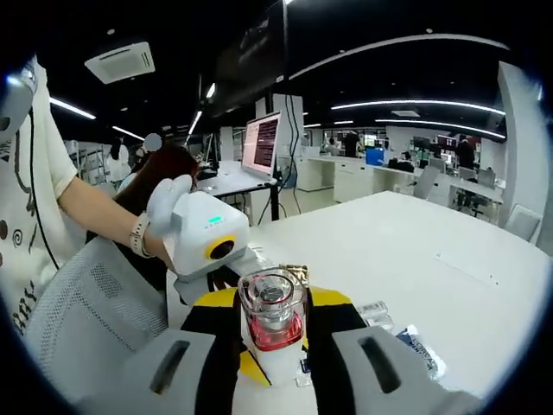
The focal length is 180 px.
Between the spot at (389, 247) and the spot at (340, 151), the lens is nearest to the spot at (389, 247).
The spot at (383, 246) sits 0.42 m from the camera.
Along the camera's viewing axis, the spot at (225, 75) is 0.67 m out.
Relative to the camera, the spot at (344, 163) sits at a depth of 2.73 m.
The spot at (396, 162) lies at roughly 2.11 m from the camera.
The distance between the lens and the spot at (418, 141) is 3.74 m.
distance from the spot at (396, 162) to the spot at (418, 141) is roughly 3.17 m
